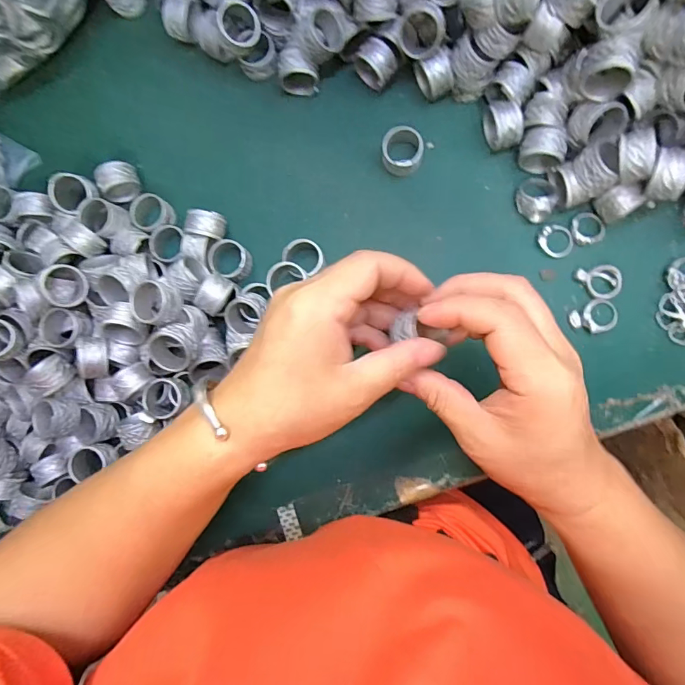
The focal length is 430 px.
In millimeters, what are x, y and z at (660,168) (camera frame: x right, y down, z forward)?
(182, -99, 252)

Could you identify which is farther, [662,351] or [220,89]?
[220,89]

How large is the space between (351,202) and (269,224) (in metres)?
0.06

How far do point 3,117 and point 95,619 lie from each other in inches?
14.93

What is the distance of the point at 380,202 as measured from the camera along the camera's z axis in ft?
1.04

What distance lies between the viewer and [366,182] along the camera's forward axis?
32.0cm

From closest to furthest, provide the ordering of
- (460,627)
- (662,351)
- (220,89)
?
(460,627), (662,351), (220,89)

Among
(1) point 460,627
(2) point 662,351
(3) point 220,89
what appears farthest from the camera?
(3) point 220,89

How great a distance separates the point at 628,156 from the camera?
255mm

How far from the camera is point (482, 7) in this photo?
260 millimetres

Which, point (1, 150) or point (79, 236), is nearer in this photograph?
point (79, 236)

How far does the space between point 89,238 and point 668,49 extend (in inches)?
14.31

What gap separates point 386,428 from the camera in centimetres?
31.2

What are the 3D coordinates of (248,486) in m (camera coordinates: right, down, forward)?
(-0.070, 0.107, 0.316)

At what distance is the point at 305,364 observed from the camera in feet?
0.63

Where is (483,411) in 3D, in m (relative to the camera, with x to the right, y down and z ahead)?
(0.070, 0.035, 0.215)

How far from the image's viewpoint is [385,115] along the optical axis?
1.051ft

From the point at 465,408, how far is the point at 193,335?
0.17 meters

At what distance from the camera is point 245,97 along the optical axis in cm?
33.6

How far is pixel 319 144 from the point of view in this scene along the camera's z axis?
1.077 ft

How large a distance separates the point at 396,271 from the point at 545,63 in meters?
0.20

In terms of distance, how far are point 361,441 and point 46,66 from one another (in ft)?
1.25

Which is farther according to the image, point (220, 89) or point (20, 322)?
point (220, 89)
